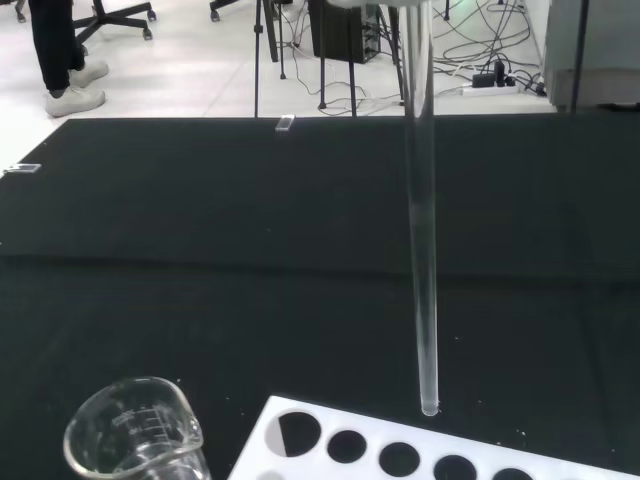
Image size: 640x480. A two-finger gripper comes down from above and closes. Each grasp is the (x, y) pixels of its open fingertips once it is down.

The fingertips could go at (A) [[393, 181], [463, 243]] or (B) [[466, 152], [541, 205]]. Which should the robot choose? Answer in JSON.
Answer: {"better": "A", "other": "misses"}

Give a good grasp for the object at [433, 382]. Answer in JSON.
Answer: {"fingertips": [[363, 199], [485, 213]]}

